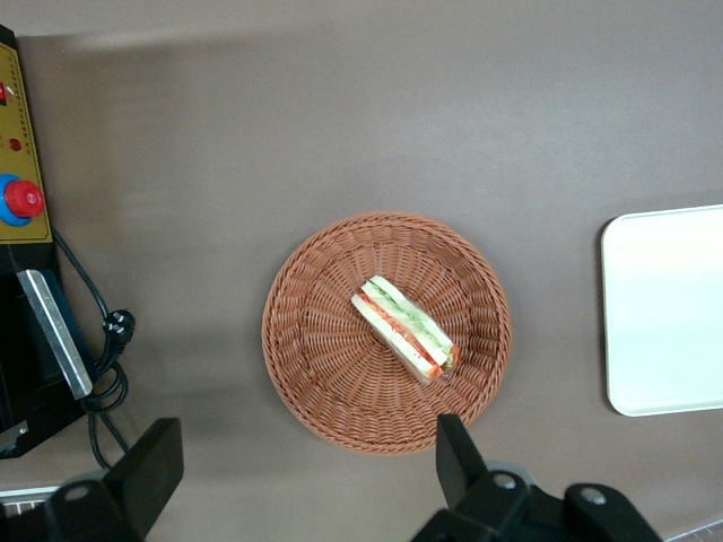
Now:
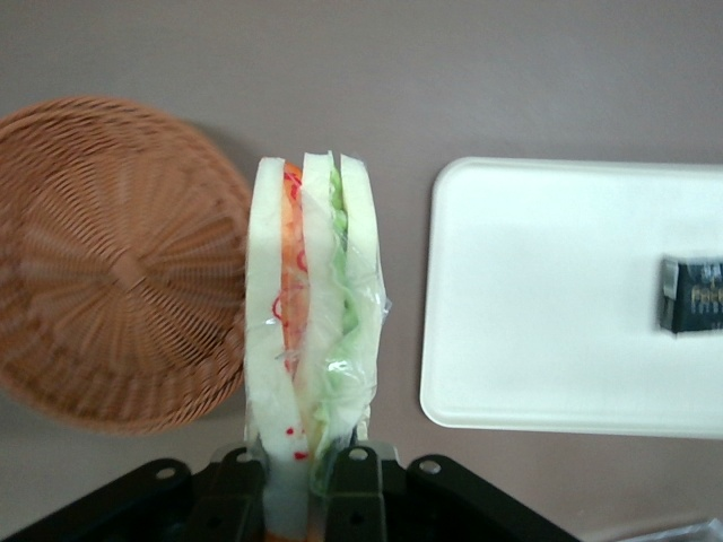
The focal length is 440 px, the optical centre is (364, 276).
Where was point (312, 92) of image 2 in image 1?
[504, 183]
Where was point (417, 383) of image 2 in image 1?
[604, 385]
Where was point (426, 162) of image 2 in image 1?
[591, 219]
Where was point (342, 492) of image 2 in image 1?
on the gripper
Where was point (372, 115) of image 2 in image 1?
[548, 193]
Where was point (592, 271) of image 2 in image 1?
out of view
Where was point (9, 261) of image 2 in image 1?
[299, 335]
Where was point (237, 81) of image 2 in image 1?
[451, 184]
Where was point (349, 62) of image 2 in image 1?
[529, 159]
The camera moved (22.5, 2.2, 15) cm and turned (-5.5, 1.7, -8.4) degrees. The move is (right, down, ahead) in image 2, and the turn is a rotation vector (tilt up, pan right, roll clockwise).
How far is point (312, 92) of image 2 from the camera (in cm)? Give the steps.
Same point in image 1: (504, 183)
Lens distortion: small
Without the rotation = (504, 183) rotated by (5.5, -1.7, 8.4) degrees = (508, 160)
Shift in x = 508 - 312 = 196 px
Pixels from centre = 508 - 364 = 144 px
Depth = (focal length * move right - pixels from centre * move ahead) / shift = (440 * 22.5 - 144 * 15) / 196 = (9900 - 2160) / 196 = 7740 / 196 = 39.5 cm
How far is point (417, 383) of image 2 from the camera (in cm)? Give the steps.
Same point in image 1: (604, 385)
Lens distortion: small
Without the rotation = (604, 385) rotated by (5.5, -1.7, 8.4) degrees = (568, 371)
Shift in x = 568 - 417 = 151 px
Pixels from centre = 568 - 364 = 204 px
Depth = (focal length * move right - pixels from centre * move ahead) / shift = (440 * 22.5 - 204 * 15) / 151 = (9900 - 3060) / 151 = 6840 / 151 = 45.3 cm
